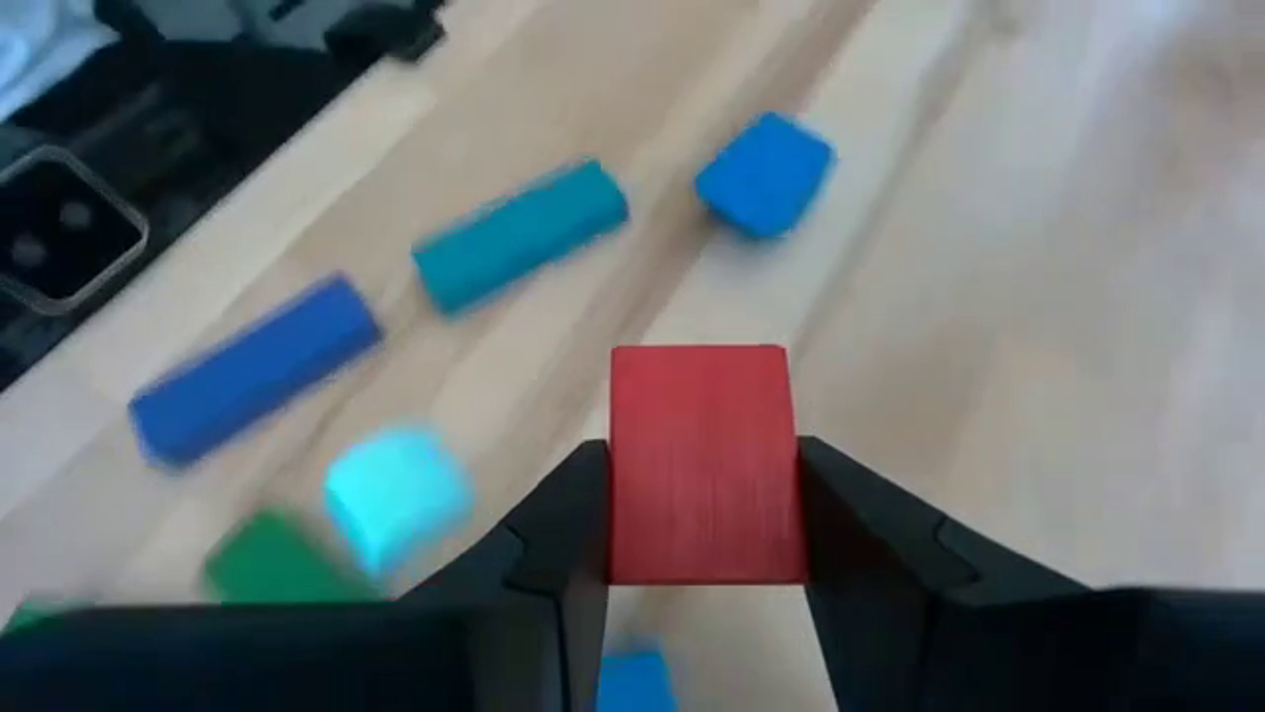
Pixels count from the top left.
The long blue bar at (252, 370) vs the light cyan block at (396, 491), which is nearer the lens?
the light cyan block
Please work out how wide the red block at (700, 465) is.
about 29 mm
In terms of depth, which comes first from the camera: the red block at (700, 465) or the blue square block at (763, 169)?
the red block
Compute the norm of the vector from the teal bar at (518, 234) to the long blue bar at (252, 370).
about 93 mm
